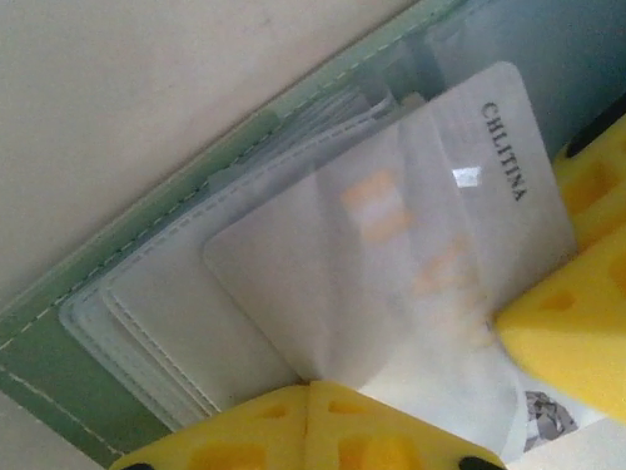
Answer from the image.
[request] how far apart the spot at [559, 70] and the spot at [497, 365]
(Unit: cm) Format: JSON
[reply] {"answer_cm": 6.3}
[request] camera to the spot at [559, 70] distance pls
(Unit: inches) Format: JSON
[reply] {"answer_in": 4.1}
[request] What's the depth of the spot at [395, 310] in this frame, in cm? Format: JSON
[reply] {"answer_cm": 8.8}
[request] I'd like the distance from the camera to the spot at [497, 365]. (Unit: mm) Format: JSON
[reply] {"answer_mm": 98}
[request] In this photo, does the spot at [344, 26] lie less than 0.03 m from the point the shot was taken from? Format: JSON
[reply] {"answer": false}
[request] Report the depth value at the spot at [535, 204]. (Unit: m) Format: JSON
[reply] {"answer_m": 0.085}
